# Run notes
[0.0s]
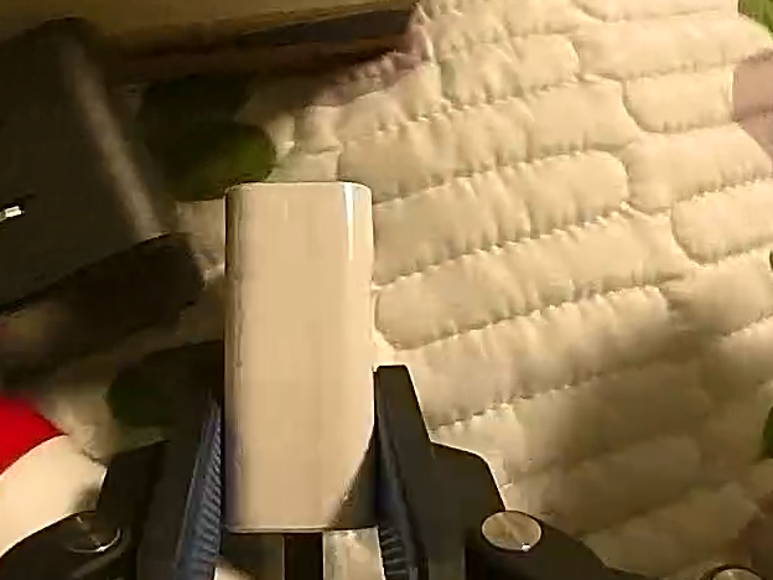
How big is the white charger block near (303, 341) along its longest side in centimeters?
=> roughly 5.1 cm
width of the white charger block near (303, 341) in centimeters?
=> roughly 2.1 cm
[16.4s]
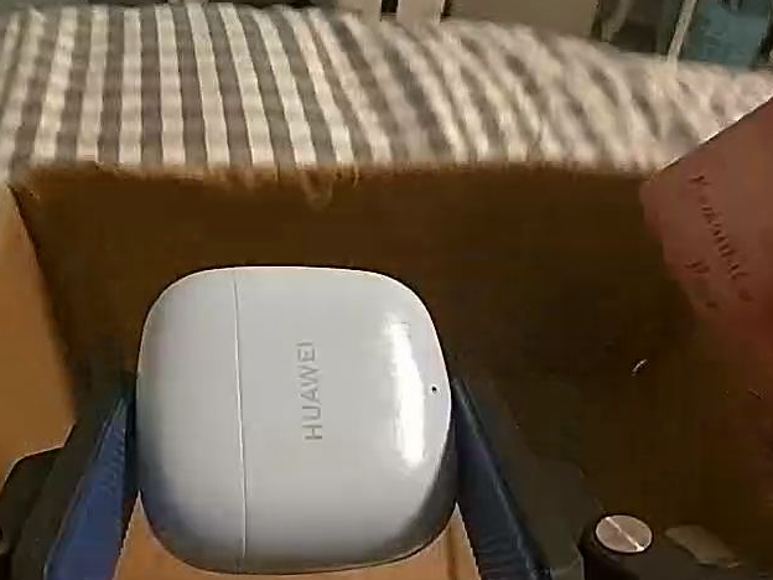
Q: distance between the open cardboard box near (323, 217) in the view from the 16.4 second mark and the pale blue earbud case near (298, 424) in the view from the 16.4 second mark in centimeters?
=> roughly 9.6 cm
